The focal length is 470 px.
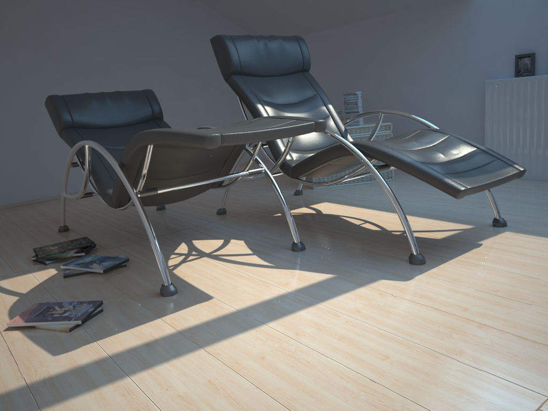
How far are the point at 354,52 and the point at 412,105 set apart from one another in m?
0.93

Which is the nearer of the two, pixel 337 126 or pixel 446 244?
pixel 446 244

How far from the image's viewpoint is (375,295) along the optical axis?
1895 millimetres

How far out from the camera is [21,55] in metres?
4.49

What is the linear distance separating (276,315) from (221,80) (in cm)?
455

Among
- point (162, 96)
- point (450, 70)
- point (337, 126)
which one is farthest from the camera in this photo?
point (162, 96)

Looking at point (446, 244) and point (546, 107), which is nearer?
point (446, 244)

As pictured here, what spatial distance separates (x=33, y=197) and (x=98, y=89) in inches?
50.5

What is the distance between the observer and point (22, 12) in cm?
445

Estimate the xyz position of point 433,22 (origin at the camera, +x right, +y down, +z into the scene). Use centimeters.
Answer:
(144, -165, 428)

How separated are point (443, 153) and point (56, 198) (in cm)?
391

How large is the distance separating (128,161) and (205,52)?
3.78 m

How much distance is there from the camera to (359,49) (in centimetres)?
500

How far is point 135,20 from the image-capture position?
5111 mm

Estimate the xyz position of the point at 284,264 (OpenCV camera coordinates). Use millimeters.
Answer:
(51, 291, 2336)

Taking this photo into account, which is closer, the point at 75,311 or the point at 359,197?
the point at 75,311

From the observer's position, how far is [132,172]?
2.36 metres

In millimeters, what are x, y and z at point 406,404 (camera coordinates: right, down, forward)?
(342, 513, 1222)

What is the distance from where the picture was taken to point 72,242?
9.41 ft

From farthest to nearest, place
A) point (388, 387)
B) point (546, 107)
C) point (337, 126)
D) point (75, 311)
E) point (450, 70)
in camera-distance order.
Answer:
1. point (450, 70)
2. point (546, 107)
3. point (337, 126)
4. point (75, 311)
5. point (388, 387)

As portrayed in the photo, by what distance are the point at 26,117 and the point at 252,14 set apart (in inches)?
106

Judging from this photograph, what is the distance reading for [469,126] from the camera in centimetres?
421

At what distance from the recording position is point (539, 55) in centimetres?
365
